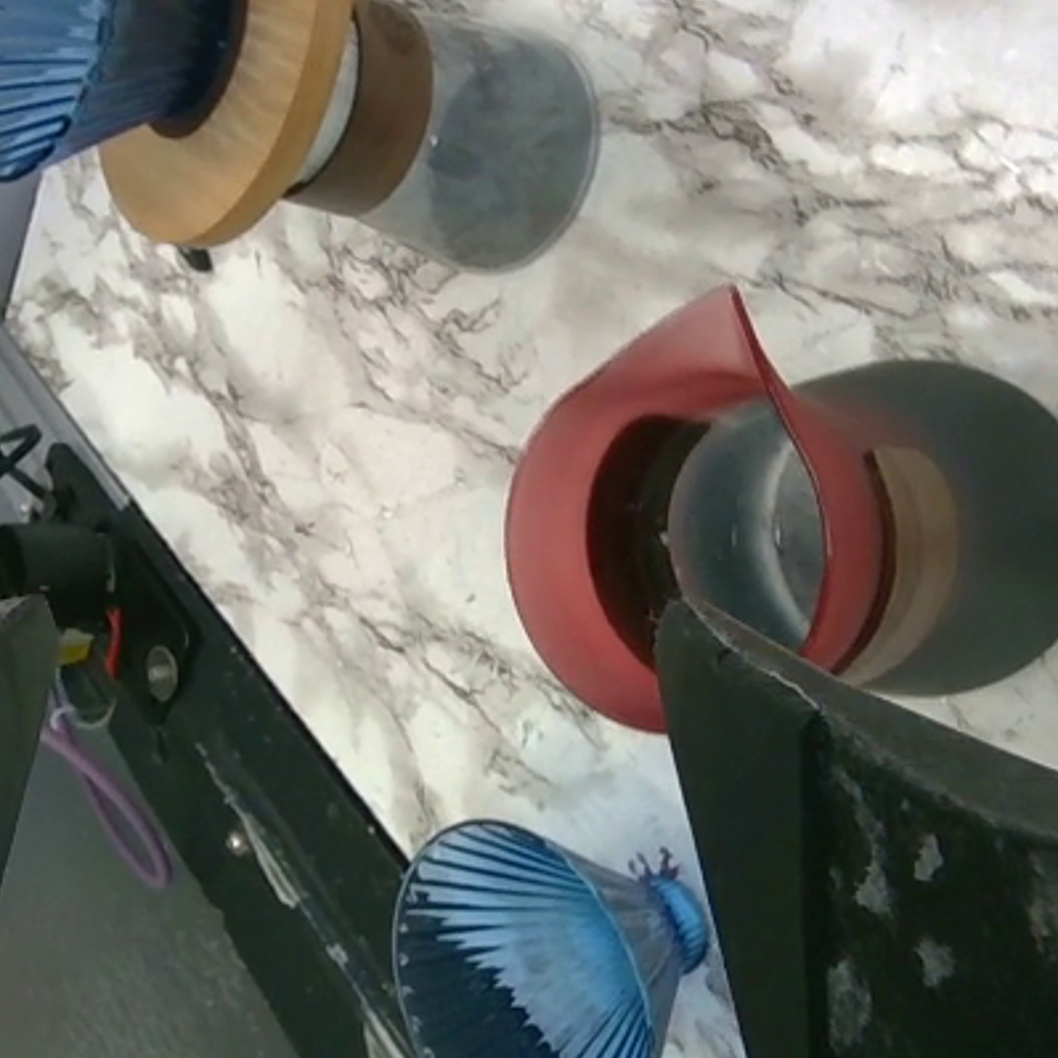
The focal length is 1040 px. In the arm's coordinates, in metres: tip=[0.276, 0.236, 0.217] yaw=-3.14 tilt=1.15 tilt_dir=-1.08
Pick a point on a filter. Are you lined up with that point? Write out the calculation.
Filter: at (539, 961)
Spot straight below the gripper: (909, 583)
Gap right in the picture ≈ -0.110 m
Gap up in the picture ≈ -0.123 m
Picture right, in the arm's axes = (cos(yaw), sin(yaw)) = (cos(-3.14), sin(-3.14)) = (-1.000, -0.002)
Picture up, in the arm's axes = (-sin(yaw), cos(yaw)) = (0.002, -1.000)
Move = gap right · picture right + gap up · picture up = -0.110 · (-1.000, -0.002) + (-0.123) · (0.002, -1.000) = (0.110, 0.123) m
Goal = tip + move = (0.276, 0.236) + (0.110, 0.123) = (0.386, 0.359) m
Length of the move = √(0.110² + 0.123²) = 0.165 m
Lined up (within 0.02 m)? 0.165 ≥ 0.02, so no
